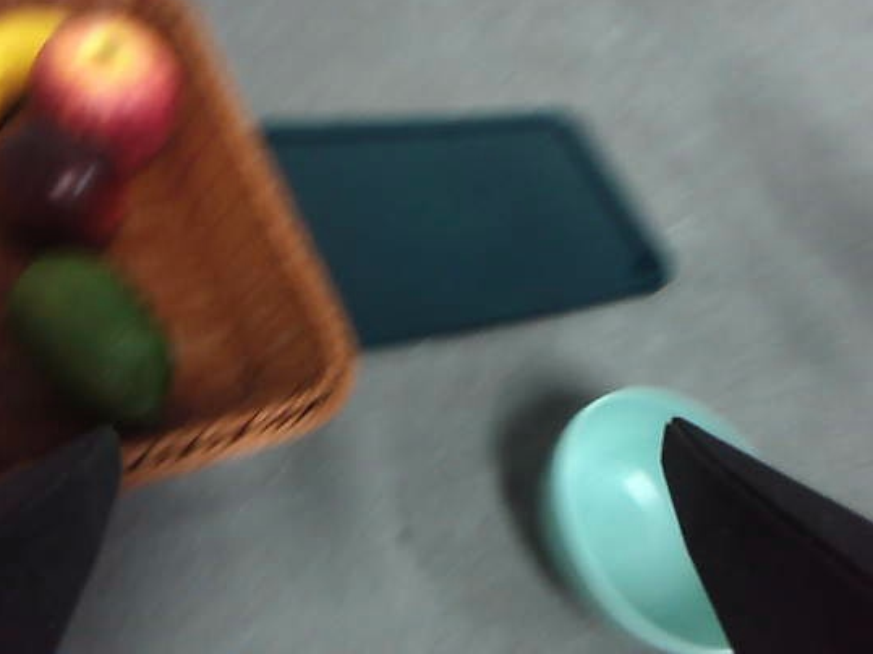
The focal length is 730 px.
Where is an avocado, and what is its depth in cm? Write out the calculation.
Pixel: (81, 322)
Opposite edges: (25, 270), (161, 405)
Apparent span = √((161 − 25)² + (405 − 270)²) = 192 px
True span ≈ 7.7 cm
Depth = focal length × true span ÷ apparent span = 730 × 7.7 ÷ 192 = 29.3 cm
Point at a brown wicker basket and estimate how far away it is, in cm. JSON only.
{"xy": [211, 245], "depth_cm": 37.5}
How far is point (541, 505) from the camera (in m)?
0.378
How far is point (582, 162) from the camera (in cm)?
52.9
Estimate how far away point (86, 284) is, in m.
0.297
